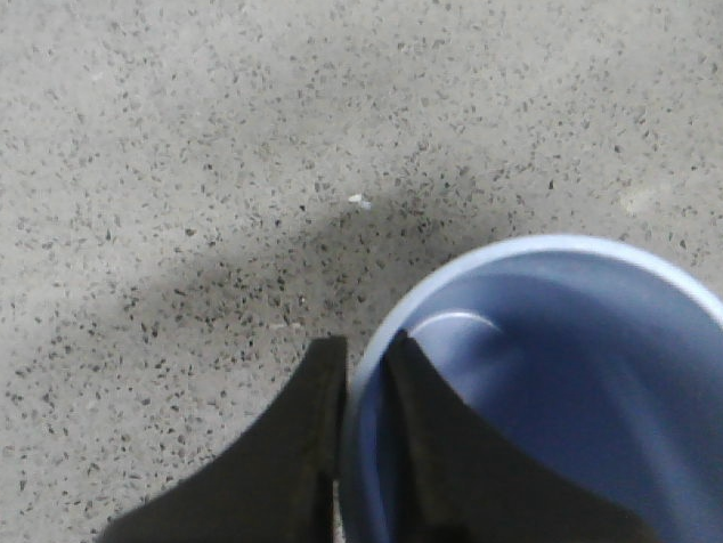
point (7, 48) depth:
20.2 cm.
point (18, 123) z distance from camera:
20.1 cm.
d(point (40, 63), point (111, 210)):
6.1 cm.
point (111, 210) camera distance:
20.0 cm.
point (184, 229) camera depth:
20.1 cm.
